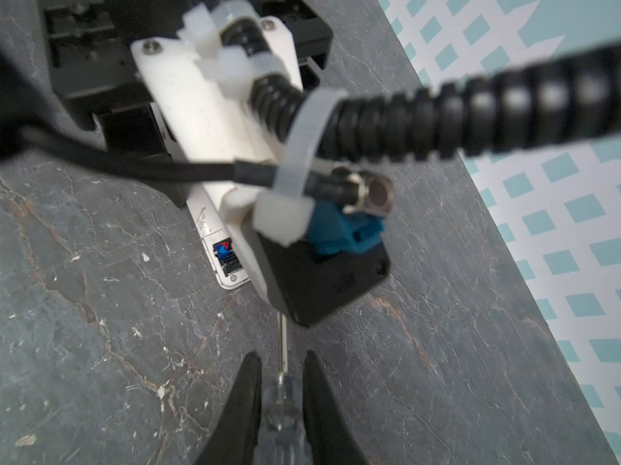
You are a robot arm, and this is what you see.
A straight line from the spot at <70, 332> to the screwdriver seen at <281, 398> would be 12.6 cm long.
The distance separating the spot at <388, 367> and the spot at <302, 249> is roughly 21.0 cm.
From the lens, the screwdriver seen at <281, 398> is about 7.3 cm away.
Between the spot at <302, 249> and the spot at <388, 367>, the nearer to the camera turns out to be the spot at <302, 249>.
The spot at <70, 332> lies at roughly 12.3 cm from the camera.
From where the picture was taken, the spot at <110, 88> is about 7.4 cm away.
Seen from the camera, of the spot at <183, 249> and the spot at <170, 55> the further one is the spot at <183, 249>.
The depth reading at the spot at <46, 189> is 13.4 cm.
